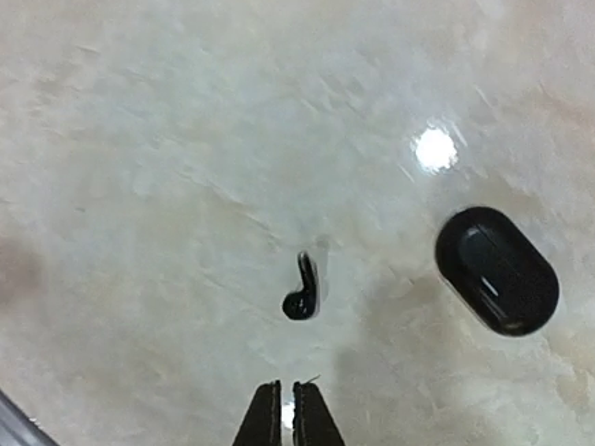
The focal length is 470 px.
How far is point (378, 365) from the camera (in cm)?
21.2
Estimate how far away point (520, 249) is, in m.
0.182
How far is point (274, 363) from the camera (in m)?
0.228
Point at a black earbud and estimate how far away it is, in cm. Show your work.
Location: (301, 304)
Endpoints: (300, 252), (300, 319)
Span in pixels = 319 - 252 = 67 px
Real span ≈ 3.5 cm
Distance = focal length × real span / span in pixels = 470 × 3.5 / 67 = 24.6 cm
